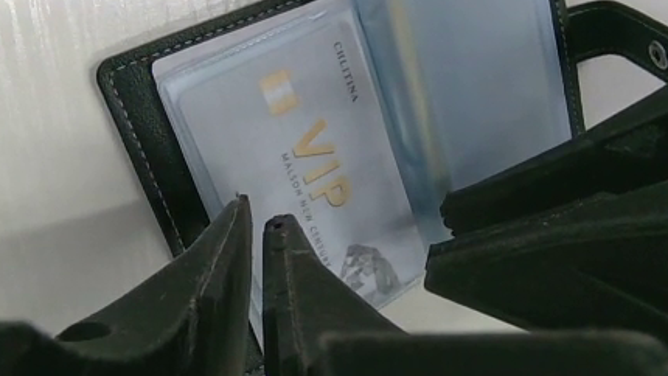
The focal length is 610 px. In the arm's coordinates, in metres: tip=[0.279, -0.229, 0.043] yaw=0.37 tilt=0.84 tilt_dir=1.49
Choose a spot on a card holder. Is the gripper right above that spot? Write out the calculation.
Card holder: pixel (473, 42)
Spot straight below the gripper: (221, 208)
Error right in the image: about 0.080 m
Error up in the image: about 0.047 m
Image right, in the arm's axes = (cos(yaw), sin(yaw)) = (cos(0.37), sin(0.37)) = (0.932, 0.362)
Image up, in the arm's axes = (-sin(yaw), cos(yaw)) = (-0.362, 0.932)
Move = error right * image right + error up * image up = 0.080 * (0.932, 0.362) + 0.047 * (-0.362, 0.932) = (0.058, 0.073) m
Goal = tip + move = (0.279, -0.229) + (0.058, 0.073) = (0.337, -0.156) m
Distance to move = sqrt(0.058^2 + 0.073^2) = 0.093 m
Lined up (within 0.02 m)? 0.093 >= 0.02, so no
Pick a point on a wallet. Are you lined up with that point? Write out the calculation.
Wallet: pixel (390, 83)
Spot straight below the gripper: (221, 208)
Error right in the image: about 0.051 m
Error up in the image: about 0.035 m
Image right, in the arm's axes = (cos(yaw), sin(yaw)) = (cos(0.37), sin(0.37)) = (0.932, 0.362)
Image up, in the arm's axes = (-sin(yaw), cos(yaw)) = (-0.362, 0.932)
Move = error right * image right + error up * image up = 0.051 * (0.932, 0.362) + 0.035 * (-0.362, 0.932) = (0.035, 0.051) m
Goal = tip + move = (0.279, -0.229) + (0.035, 0.051) = (0.314, -0.178) m
Distance to move = sqrt(0.035^2 + 0.051^2) = 0.062 m
Lined up (within 0.02 m)? 0.062 >= 0.02, so no
